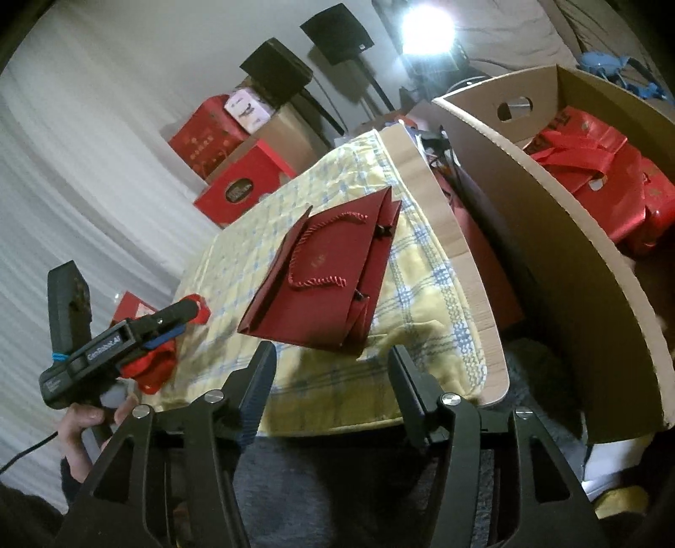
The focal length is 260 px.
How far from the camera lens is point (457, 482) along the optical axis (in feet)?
0.143

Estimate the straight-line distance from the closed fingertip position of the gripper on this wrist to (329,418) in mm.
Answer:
56

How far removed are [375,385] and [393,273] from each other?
81mm

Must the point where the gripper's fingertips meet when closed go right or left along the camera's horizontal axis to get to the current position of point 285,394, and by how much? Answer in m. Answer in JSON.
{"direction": "left", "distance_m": 0.035}

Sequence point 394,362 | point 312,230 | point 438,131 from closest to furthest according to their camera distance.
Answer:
point 394,362
point 312,230
point 438,131

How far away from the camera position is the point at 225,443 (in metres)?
0.064

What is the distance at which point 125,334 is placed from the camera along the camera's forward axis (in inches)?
6.36

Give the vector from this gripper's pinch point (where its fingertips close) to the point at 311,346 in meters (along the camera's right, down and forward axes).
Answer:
(-0.015, 0.012, 0.050)

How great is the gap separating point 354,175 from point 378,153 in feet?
0.158

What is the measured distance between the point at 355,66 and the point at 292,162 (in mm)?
554

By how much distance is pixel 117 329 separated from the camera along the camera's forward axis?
157mm

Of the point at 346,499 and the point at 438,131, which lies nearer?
the point at 346,499

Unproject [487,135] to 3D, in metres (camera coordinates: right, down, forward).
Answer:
(0.127, -0.116, 0.160)

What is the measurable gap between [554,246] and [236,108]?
0.909 metres

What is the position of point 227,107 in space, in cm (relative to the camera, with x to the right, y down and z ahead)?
(-34.7, -57.1, 67.9)

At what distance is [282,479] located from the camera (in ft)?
0.563

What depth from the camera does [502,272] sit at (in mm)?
236

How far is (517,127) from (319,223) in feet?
1.101

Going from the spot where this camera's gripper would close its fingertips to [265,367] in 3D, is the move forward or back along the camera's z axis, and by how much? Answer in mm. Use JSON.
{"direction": "back", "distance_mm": 24}

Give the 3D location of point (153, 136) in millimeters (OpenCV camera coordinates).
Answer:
(-658, -524, 688)

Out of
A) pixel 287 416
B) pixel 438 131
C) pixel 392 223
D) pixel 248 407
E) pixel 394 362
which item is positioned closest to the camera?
pixel 248 407

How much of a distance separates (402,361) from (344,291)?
0.090 m

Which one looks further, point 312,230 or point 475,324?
point 312,230

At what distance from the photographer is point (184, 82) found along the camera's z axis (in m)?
0.793

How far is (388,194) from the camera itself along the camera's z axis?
9.06 inches

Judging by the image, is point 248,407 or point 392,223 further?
point 392,223

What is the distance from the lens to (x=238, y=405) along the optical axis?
77mm
